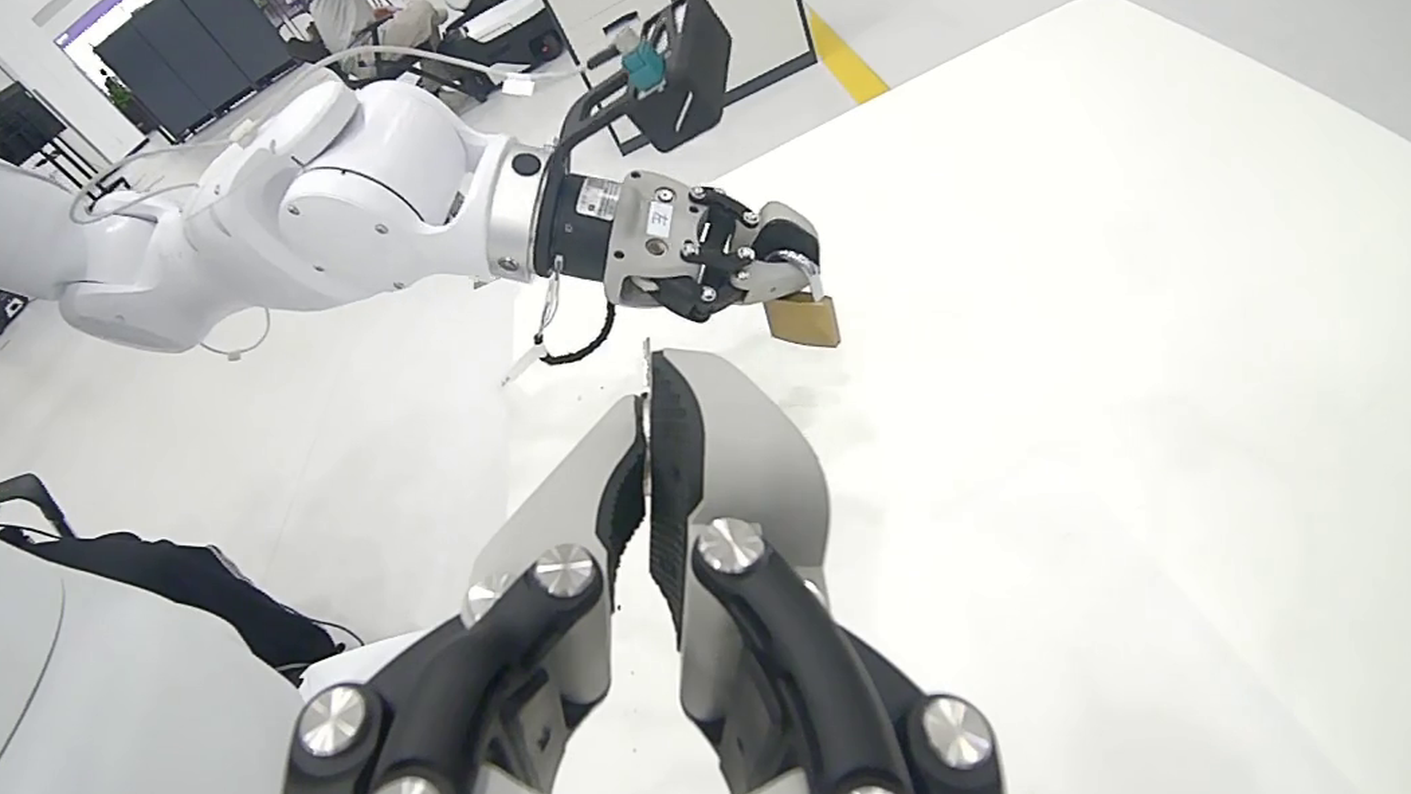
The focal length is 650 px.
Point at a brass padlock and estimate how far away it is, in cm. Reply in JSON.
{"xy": [802, 320], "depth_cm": 41.3}
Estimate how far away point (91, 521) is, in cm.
242.6
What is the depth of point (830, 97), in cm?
202.8
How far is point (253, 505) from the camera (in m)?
2.00
